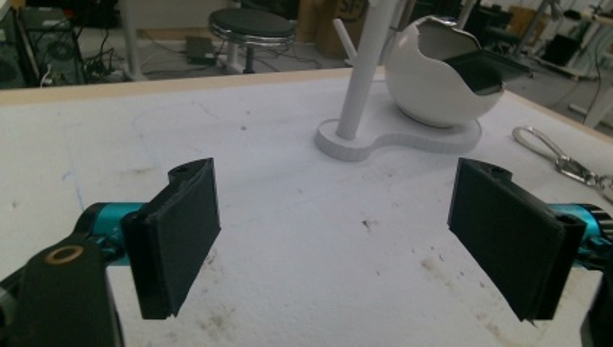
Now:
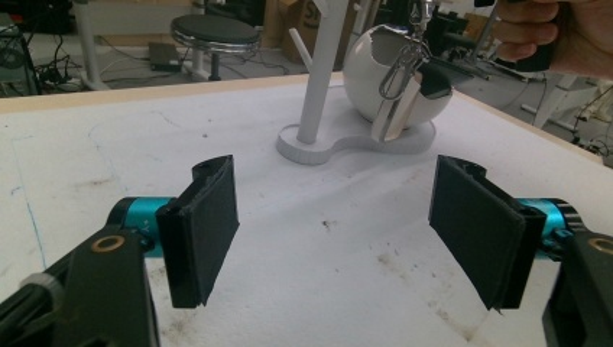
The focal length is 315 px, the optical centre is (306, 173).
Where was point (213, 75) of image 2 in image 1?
[247, 69]
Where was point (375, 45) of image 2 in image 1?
[421, 37]
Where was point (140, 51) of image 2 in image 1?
[178, 44]
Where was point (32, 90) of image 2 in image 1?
[80, 81]
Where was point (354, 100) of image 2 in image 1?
[396, 96]
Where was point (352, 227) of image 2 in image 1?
[393, 228]
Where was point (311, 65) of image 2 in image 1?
[355, 58]
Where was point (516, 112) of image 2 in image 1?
[566, 112]
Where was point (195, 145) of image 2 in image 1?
[234, 137]
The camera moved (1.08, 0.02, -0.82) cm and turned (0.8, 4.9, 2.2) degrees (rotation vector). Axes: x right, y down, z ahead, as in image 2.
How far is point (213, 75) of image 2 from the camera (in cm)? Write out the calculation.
Same point in image 1: (247, 69)
Lens distortion: small
Without the rotation = (247, 69) rotated by (-0.8, -4.9, -2.2) degrees = (215, 75)
Parallax in x = 215 - 213 = 2 px, too small to triangulate
Estimated depth ≈ 125.0 cm
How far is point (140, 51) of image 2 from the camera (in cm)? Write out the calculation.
Same point in image 1: (178, 44)
Lens distortion: small
Without the rotation = (178, 44) rotated by (-0.8, -4.9, -2.2) degrees = (141, 50)
Parallax in x = 141 - 140 = 1 px, too small to triangulate
Estimated depth ≈ 218.8 cm
